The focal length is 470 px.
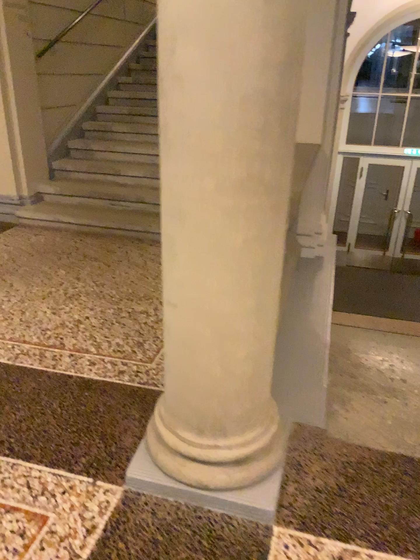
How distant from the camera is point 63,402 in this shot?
207 cm

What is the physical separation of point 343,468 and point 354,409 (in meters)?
0.39

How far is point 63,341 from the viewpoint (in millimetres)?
2547

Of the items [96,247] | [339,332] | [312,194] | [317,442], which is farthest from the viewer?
[339,332]

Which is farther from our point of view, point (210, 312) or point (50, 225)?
point (50, 225)

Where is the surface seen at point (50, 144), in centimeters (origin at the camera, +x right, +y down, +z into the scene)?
(-156, -127, 459)

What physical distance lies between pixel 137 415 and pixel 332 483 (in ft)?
2.70

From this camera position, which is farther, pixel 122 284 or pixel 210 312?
pixel 122 284

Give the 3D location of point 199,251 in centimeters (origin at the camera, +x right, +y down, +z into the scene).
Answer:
(-3, -6, 131)

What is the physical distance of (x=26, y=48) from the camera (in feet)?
13.2

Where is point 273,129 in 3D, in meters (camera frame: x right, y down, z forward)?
(0.16, -0.36, 1.17)

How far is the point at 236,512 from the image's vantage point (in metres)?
1.55

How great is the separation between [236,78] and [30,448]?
1543 mm

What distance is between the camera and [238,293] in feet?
4.38

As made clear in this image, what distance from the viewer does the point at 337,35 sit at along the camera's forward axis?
3.20 metres

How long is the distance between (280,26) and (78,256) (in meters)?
2.92

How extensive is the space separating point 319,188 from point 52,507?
2842 millimetres

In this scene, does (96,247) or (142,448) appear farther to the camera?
(96,247)

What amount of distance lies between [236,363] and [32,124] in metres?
3.65

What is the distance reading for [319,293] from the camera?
10.3 feet

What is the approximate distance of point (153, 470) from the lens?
1667 mm

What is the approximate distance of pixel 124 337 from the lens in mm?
2586

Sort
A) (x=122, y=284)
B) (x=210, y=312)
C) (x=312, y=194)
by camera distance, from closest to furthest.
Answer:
1. (x=210, y=312)
2. (x=122, y=284)
3. (x=312, y=194)
